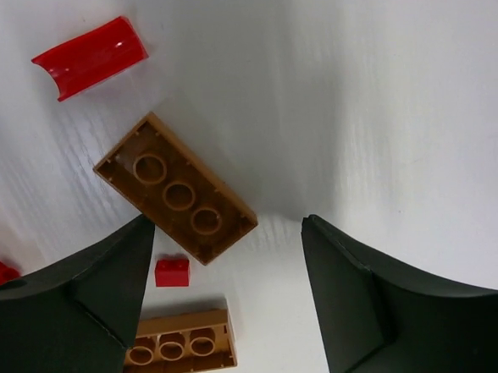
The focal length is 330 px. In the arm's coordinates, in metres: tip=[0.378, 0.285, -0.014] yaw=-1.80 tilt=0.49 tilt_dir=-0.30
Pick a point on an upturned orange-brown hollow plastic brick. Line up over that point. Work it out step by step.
Upturned orange-brown hollow plastic brick: pixel (177, 190)
Spot straight below the gripper: (226, 222)
Error right in the picture ≈ -0.021 m
Error up in the picture ≈ 0.016 m
Picture right, in the arm's axes = (cos(yaw), sin(yaw)) = (cos(-1.80), sin(-1.80)) = (-0.227, -0.974)
Picture up, in the arm's axes = (-sin(yaw), cos(yaw)) = (0.974, -0.227)
Move = error right * picture right + error up * picture up = -0.021 * (-0.227, -0.974) + 0.016 * (0.974, -0.227) = (0.020, 0.017) m
Target = tip + move = (0.378, 0.285) + (0.020, 0.017) = (0.398, 0.302) m
Distance to move = sqrt(0.020^2 + 0.017^2) = 0.026 m
Lined up before the move (within 0.02 m)? 0.026 >= 0.02, so no
